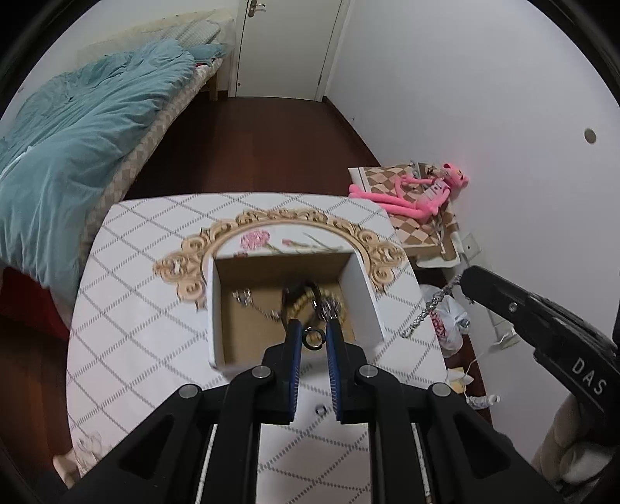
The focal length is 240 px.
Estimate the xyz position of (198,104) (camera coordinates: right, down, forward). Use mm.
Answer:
(-1006, -1415, 1596)

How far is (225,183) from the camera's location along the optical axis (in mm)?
1065

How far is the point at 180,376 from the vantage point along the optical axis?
229 millimetres

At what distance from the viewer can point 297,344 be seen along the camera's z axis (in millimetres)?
102

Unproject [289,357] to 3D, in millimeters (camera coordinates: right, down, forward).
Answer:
(-9, 38, 92)

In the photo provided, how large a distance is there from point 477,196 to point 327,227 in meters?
0.672

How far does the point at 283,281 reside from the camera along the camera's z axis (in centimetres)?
31.9

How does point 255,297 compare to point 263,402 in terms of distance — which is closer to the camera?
point 263,402

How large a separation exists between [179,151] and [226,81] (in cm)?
111.1

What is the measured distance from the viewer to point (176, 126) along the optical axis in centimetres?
132.2

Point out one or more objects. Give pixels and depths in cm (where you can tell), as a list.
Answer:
- limp silver chain (430, 308)
- small dark metal ring (312, 336)
- white cardboard box (370, 306): 26.5 cm

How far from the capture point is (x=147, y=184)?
0.959 meters

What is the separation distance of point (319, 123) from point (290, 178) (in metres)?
0.875

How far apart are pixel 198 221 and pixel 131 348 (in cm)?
22.9

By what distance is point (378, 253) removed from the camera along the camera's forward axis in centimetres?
40.1

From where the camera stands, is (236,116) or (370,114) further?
(236,116)

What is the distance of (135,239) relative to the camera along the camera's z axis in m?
0.312

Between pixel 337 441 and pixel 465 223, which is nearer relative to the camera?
pixel 337 441
